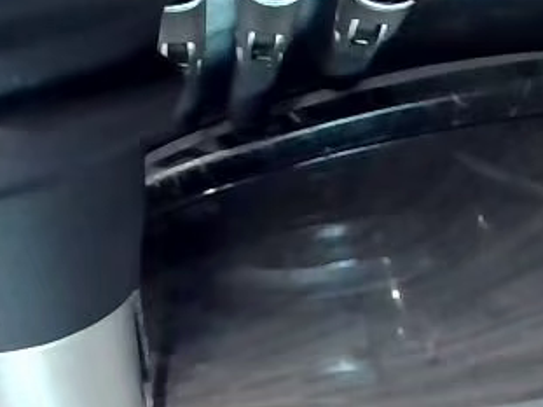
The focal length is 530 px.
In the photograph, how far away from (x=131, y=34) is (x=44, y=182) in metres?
0.017

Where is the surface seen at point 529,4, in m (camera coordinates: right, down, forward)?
(0.047, -0.037, 0.112)

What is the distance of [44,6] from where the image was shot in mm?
43

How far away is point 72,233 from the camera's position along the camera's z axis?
0.187 feet

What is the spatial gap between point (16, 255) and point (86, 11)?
0.028 m

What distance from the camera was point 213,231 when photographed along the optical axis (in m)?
0.134

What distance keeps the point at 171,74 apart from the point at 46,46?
0.015 metres

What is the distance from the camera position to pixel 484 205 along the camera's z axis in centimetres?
13.5

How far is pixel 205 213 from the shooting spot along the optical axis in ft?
0.413

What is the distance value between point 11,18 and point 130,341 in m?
0.052

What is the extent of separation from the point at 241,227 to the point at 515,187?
0.203 feet

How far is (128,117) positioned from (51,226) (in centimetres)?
1.5

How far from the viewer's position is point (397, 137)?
0.401 ft

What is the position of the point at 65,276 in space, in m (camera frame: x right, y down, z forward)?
(-0.025, 0.009, 0.060)

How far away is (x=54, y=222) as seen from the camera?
0.055 metres

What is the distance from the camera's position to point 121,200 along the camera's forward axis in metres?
0.060

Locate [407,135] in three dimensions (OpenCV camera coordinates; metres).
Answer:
(0.028, -0.014, 0.118)

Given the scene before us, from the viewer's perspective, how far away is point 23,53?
0.143 ft
